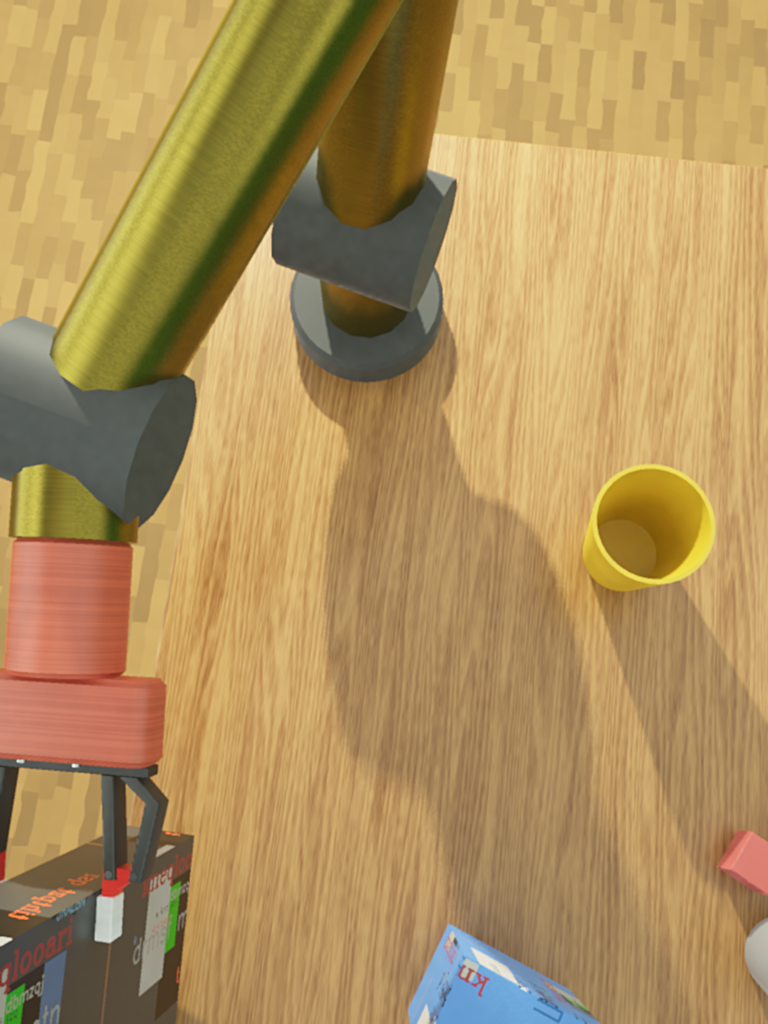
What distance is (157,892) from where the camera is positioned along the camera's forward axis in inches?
27.13

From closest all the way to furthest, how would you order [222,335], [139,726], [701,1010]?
[139,726] → [701,1010] → [222,335]

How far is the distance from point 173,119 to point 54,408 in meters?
0.17

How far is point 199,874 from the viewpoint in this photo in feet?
2.61

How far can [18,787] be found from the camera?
5.225ft

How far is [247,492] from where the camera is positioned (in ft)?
2.85

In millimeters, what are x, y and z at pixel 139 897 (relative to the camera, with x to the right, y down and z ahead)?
(-151, 238, 662)

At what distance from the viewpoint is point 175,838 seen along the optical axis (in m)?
0.73

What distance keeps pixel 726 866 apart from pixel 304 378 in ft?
1.64

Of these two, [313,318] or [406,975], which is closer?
[406,975]

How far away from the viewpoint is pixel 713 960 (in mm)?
784

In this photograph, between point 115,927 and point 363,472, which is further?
point 363,472

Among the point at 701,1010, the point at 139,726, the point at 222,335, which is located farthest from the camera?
the point at 222,335

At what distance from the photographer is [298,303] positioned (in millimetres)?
871

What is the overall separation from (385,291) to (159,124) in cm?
130.2

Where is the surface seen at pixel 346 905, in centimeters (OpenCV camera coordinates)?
(-2.8, 29.1, 79.2)

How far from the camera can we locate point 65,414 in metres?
0.59

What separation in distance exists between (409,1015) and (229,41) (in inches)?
24.95

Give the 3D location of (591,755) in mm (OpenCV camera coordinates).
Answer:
(159, 186, 819)

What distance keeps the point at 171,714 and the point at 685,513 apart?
1.369ft

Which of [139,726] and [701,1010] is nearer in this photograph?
[139,726]

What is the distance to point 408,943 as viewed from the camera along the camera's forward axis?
0.79 meters

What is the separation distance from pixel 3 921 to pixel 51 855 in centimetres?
111.0
